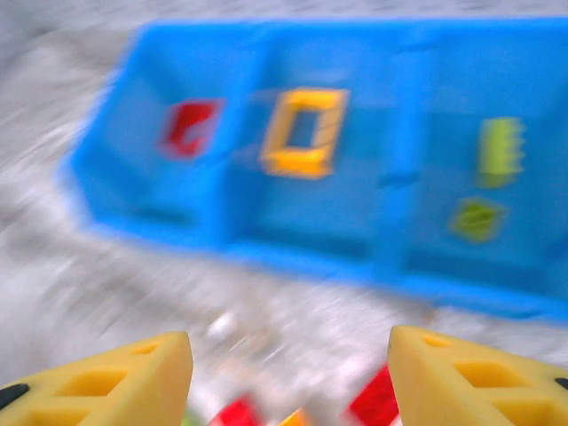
does the spot at (125,365) exceed 30 millimetres in distance from the camera Answer: Yes.
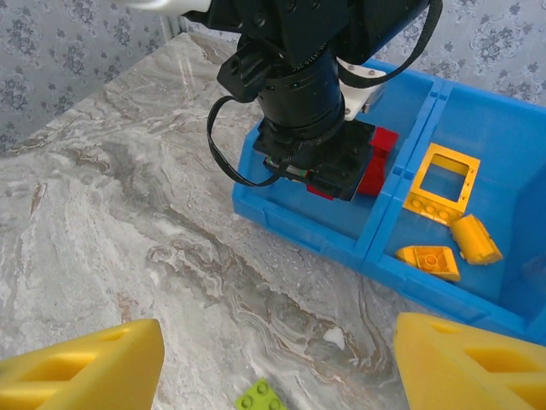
does the spot at (124,131) exceed 1000 millimetres in distance from the camera Answer: No.
